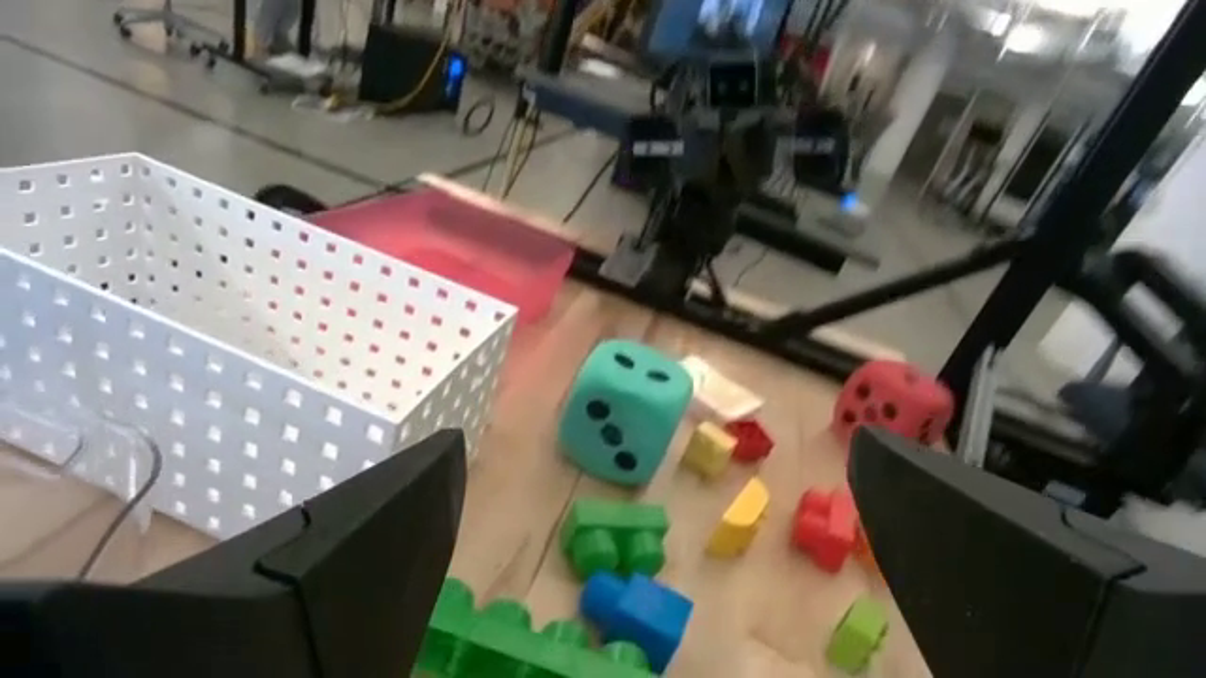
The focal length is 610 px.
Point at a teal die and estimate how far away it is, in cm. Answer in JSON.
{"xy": [630, 394], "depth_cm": 42.3}
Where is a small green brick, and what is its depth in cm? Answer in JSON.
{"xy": [613, 530], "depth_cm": 37.6}
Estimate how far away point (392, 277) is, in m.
0.385
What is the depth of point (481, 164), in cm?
406.1
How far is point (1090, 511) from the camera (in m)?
0.724
